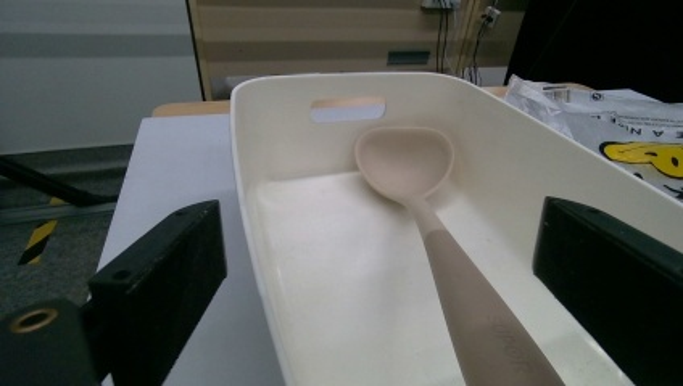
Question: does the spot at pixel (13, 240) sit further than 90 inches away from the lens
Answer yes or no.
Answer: no

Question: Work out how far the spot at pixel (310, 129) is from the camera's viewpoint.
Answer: Approximately 12.2 inches.

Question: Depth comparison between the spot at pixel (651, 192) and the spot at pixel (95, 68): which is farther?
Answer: The spot at pixel (95, 68) is the more distant one.

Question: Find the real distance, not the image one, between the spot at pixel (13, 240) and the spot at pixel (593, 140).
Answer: Just about 58.0 inches.

